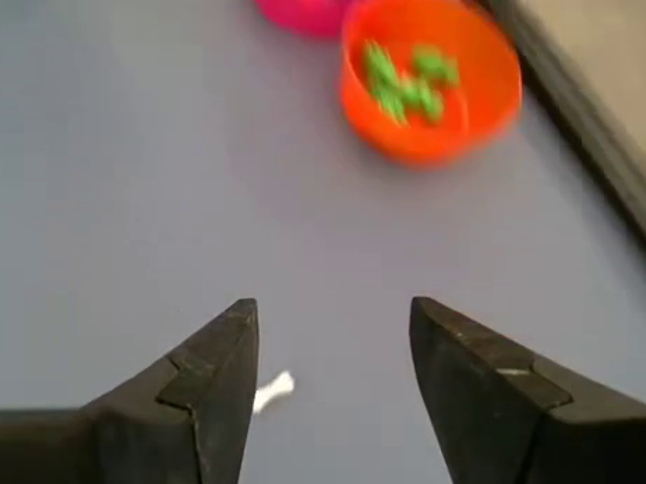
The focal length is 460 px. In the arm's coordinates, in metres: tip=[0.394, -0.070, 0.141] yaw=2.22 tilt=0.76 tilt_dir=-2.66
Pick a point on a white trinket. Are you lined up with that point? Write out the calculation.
White trinket: pixel (274, 391)
Where the gripper would land if it went straight down: (266, 384)
Offset right in the picture ≈ 0.004 m
Offset up in the picture ≈ -0.003 m
Picture right, in the arm's axes = (cos(yaw), sin(yaw)) = (cos(2.22), sin(2.22)) = (-0.605, 0.797)
Picture up, in the arm's axes = (-sin(yaw), cos(yaw)) = (-0.797, -0.605)
Move = offset right · picture right + offset up · picture up = 0.004 · (-0.605, 0.797) + (-0.003) · (-0.797, -0.605) = (0.000, 0.005) m
Target = tip + move = (0.394, -0.070) + (0.000, 0.005) = (0.394, -0.065) m
Length of the move = √(0.000² + 0.005²) = 0.005 m
Lined up (within 0.02 m)? 0.005 < 0.02, so yes
